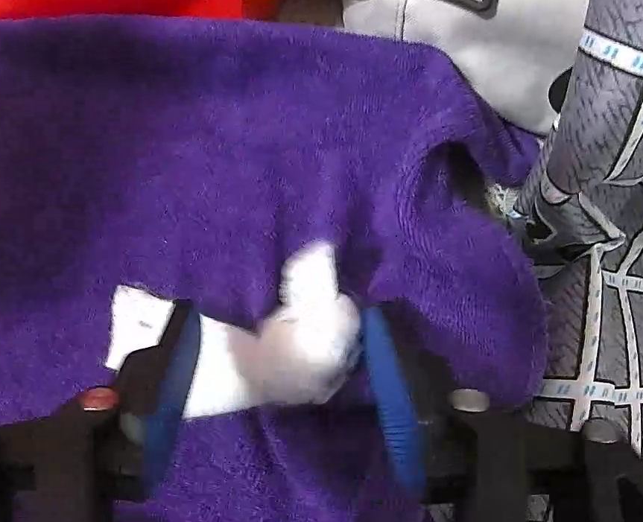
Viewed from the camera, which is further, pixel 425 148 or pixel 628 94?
pixel 425 148

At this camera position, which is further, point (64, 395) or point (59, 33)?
point (59, 33)

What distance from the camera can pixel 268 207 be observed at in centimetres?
16.5

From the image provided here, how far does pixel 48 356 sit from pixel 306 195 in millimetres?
113

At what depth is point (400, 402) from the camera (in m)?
0.086

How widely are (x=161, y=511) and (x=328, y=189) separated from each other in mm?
125

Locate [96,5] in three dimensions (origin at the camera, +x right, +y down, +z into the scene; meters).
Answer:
(-0.102, -0.114, 0.167)

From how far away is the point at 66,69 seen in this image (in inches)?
7.24

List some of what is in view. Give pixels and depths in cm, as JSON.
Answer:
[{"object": "blurred white tissue wad", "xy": [305, 345], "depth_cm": 12.9}]

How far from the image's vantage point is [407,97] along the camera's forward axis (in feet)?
0.493

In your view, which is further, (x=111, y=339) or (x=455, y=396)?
(x=111, y=339)

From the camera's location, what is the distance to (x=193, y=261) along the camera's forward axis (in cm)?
16.0

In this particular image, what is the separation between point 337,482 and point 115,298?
0.098 metres

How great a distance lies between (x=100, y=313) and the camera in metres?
0.153

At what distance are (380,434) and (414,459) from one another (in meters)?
0.050

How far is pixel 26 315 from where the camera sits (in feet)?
0.499

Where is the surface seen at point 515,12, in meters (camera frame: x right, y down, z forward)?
(0.070, -0.084, 0.134)

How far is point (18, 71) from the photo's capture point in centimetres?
18.6
